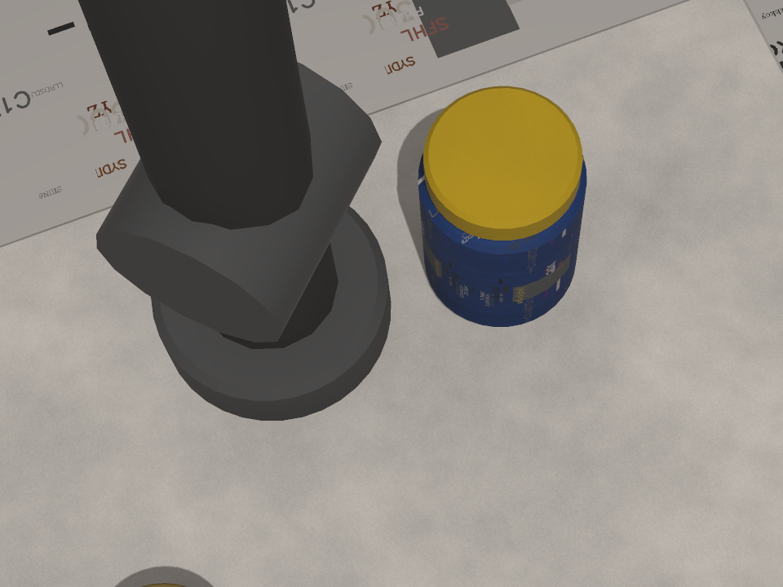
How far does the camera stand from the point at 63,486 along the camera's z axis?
70.9 centimetres

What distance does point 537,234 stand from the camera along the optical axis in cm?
64.5

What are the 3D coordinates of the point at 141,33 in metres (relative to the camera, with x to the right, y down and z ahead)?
(-0.068, -0.070, 0.458)

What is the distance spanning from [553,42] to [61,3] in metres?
0.466

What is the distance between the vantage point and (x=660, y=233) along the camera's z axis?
0.738m

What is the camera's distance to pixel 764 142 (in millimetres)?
752

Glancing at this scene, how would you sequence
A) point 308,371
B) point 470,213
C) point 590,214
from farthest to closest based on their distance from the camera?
1. point 590,214
2. point 308,371
3. point 470,213

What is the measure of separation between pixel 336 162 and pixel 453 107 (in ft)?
0.225

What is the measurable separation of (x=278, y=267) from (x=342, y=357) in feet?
0.353

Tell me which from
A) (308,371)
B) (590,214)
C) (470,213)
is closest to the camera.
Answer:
(470,213)

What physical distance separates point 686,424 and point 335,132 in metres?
0.210

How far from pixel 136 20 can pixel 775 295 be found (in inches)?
14.42

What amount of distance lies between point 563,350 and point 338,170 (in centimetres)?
16.4

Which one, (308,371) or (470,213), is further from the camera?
(308,371)

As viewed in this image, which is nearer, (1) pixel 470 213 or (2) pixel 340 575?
(1) pixel 470 213

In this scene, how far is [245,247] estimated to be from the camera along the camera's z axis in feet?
1.897

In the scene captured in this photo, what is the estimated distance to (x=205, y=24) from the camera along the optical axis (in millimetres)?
456

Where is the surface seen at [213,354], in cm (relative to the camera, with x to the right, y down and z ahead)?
(-7.3, 2.5, 69.0)

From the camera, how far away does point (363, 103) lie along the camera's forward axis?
1.552 m

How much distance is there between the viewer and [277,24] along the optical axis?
49.0 centimetres

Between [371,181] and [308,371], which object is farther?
[371,181]

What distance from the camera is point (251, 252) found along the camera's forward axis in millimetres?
579

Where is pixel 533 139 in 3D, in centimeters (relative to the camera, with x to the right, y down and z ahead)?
(5.4, -5.9, 64.2)
